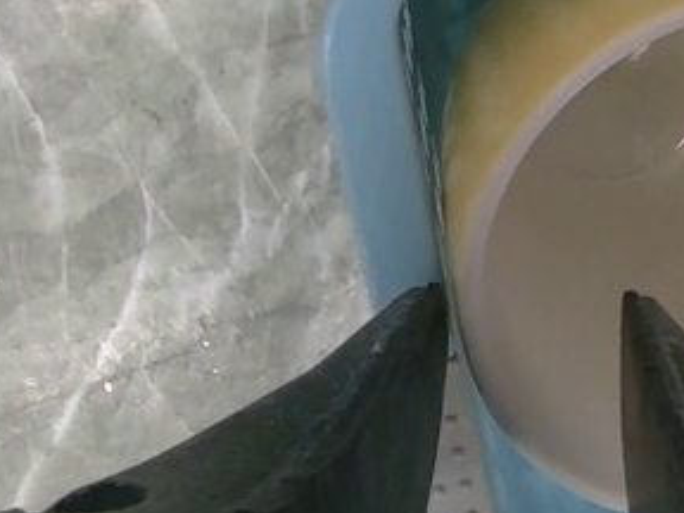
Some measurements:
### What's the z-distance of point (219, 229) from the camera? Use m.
0.240

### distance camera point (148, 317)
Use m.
0.249

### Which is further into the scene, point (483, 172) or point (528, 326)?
point (528, 326)

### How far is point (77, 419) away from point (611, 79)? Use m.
0.147

